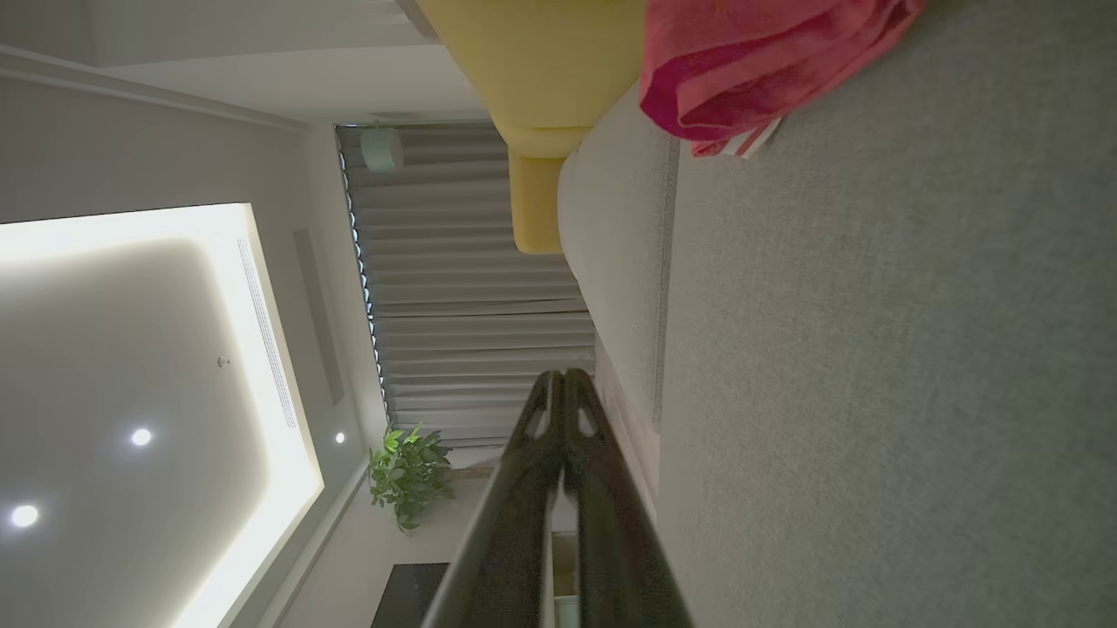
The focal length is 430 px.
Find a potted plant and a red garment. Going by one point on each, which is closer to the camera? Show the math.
Potted plant: at (408, 465), depth ~ 334.6 cm
Red garment: at (746, 58), depth ~ 13.6 cm
Depths: 13.6 < 334.6
Closer: red garment
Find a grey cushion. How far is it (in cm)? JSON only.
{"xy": [618, 173], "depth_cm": 68.1}
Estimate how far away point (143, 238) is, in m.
2.12
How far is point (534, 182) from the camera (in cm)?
263.9
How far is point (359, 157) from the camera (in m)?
3.38
